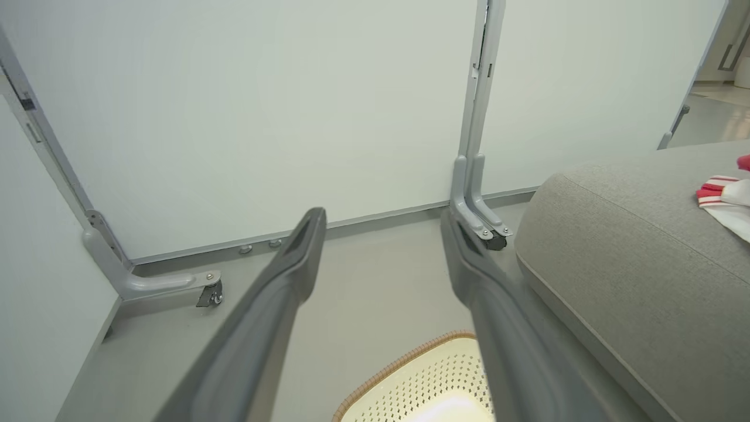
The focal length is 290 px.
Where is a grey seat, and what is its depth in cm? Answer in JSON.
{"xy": [636, 265], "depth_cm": 42.3}
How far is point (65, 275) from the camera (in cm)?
47.4
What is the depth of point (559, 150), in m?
0.995
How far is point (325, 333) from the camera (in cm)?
63.8
